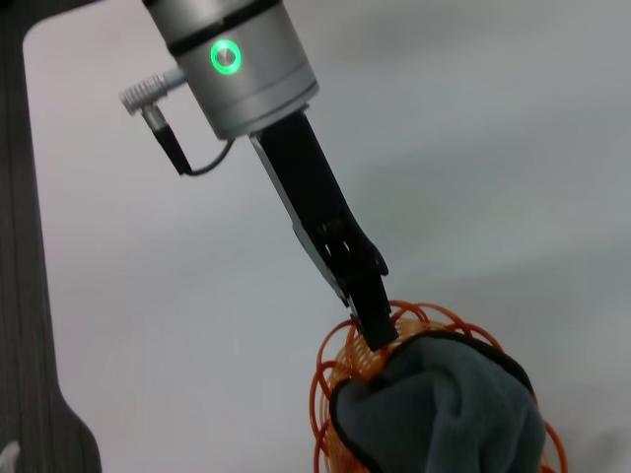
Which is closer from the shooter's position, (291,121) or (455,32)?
(291,121)

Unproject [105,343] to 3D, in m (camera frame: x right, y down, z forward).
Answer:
(-0.145, 0.085, 0.461)

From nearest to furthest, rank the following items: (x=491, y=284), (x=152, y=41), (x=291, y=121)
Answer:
(x=291, y=121) < (x=491, y=284) < (x=152, y=41)

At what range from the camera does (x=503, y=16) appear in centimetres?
48.7

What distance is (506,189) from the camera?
1.488ft

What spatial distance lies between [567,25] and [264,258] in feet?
0.97

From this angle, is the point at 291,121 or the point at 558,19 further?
the point at 558,19

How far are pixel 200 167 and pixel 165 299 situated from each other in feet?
0.36

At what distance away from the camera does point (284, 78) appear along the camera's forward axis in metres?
0.23

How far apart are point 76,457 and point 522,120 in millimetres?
1085

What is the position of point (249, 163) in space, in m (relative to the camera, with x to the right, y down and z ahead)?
(-0.038, -0.053, 0.479)

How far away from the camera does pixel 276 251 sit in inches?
18.13

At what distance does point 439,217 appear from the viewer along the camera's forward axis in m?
0.46

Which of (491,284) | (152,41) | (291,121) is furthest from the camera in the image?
(152,41)

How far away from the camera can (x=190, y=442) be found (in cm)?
43.7

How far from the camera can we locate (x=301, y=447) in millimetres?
427

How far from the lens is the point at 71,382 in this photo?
457 millimetres

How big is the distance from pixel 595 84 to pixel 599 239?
0.395 feet

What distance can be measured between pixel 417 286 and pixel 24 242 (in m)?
1.12

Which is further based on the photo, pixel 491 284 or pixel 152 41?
pixel 152 41

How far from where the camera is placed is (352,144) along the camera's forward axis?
478mm

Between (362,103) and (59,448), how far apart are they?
104.7 cm

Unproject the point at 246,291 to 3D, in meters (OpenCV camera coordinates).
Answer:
(-0.039, 0.046, 0.457)
